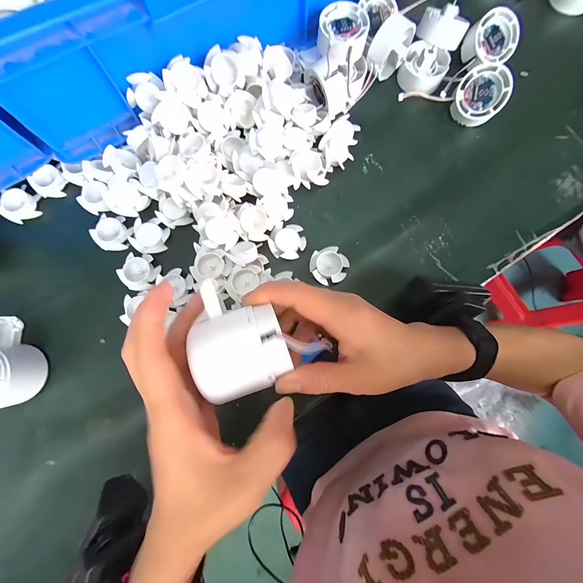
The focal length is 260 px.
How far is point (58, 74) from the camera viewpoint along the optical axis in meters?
0.224

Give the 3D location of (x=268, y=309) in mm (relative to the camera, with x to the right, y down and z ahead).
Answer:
(-15, 12, 174)

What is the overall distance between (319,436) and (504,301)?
85.4cm

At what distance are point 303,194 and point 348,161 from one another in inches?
2.57

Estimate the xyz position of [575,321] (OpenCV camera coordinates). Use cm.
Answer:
(82.1, 8.7, 76.2)

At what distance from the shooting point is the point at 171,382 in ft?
0.469

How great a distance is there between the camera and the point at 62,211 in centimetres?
31.1

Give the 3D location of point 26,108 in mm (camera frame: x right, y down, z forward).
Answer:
(-233, -161, 232)

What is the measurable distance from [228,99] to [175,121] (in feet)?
0.200

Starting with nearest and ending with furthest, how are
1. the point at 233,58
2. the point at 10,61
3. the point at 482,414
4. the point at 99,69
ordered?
1. the point at 10,61
2. the point at 99,69
3. the point at 233,58
4. the point at 482,414

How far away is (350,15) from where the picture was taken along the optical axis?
0.287 meters

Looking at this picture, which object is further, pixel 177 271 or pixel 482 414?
pixel 482 414

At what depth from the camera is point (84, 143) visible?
0.283 meters

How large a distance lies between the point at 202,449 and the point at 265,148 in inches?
10.80

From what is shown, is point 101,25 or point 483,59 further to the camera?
point 483,59

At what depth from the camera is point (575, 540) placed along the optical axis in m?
0.149

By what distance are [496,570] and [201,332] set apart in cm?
23.1

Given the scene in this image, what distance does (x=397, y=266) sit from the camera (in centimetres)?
29.3

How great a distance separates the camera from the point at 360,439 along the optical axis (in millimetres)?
404

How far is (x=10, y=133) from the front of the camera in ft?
0.861

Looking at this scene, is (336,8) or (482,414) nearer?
(336,8)

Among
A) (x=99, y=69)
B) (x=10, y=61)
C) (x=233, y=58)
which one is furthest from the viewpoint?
(x=233, y=58)

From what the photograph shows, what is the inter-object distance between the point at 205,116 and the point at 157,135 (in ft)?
0.181
